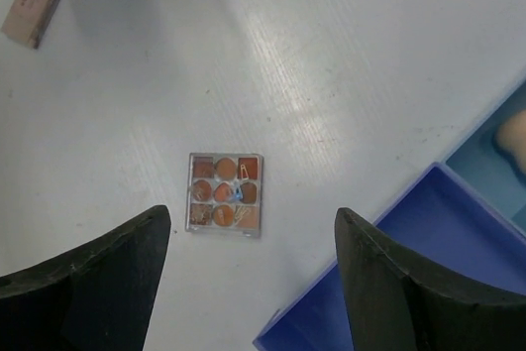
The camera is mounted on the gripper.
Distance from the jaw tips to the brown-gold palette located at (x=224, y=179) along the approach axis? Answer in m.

0.131

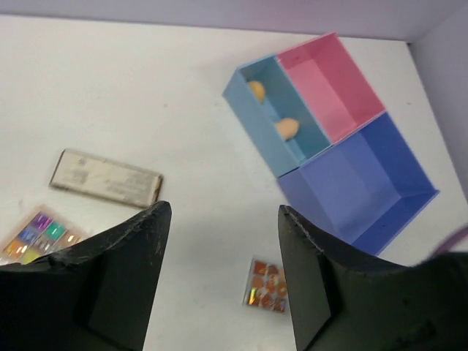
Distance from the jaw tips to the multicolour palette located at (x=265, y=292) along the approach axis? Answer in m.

0.053

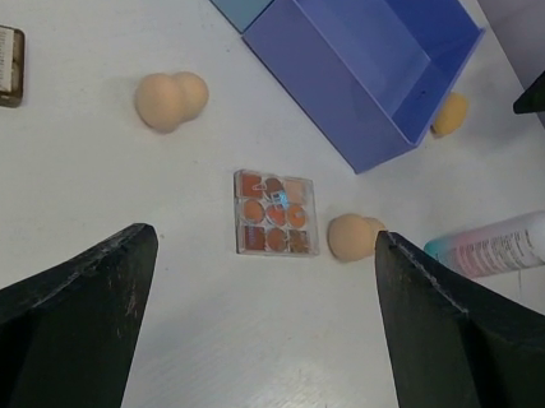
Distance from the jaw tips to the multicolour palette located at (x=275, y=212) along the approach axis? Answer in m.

0.155

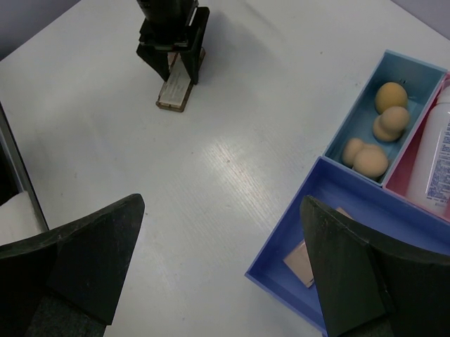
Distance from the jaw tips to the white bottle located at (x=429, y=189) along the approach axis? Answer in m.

0.100

